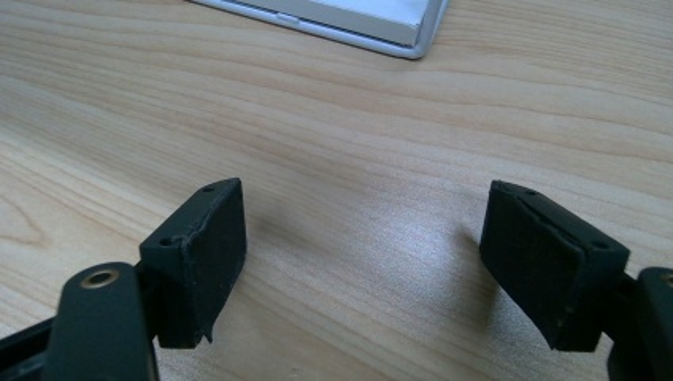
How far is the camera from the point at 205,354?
0.294 feet

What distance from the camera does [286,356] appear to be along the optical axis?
9.0 centimetres

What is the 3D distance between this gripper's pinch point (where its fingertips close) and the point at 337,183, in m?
0.01

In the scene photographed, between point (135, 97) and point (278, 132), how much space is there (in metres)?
0.06

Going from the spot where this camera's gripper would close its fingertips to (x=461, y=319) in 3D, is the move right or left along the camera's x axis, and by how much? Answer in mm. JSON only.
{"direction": "right", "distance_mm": 26}

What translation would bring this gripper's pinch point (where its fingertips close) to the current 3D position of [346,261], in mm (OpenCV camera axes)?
(-6, 14, -10)

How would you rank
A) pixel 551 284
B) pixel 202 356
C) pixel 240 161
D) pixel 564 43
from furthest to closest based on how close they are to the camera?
pixel 564 43
pixel 240 161
pixel 202 356
pixel 551 284

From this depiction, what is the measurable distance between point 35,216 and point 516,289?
14.0 cm

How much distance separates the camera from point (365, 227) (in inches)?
4.21

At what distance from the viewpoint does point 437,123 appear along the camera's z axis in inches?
4.98

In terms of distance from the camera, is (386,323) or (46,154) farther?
(46,154)

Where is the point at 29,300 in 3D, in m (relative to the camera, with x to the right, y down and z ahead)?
(-0.086, 0.031, 0.096)

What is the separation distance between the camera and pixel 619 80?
0.14 metres

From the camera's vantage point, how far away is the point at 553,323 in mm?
66

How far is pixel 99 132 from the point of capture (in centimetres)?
12.4

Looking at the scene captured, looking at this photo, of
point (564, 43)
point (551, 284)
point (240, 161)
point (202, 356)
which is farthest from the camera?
point (564, 43)

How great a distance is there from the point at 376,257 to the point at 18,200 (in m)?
0.12

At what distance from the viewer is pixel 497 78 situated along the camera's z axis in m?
0.14

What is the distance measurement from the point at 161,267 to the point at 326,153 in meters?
0.07

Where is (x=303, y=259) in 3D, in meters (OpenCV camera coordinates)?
(-0.009, 0.021, 0.102)

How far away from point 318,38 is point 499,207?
0.346 feet

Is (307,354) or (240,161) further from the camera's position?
(240,161)

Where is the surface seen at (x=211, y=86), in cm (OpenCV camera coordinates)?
(-4.9, -4.1, 13.5)

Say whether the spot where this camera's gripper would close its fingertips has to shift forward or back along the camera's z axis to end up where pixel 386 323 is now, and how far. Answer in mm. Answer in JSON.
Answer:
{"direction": "back", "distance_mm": 19}

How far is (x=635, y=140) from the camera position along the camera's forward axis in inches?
4.86

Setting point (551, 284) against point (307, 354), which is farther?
point (307, 354)

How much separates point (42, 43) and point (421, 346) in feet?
0.62
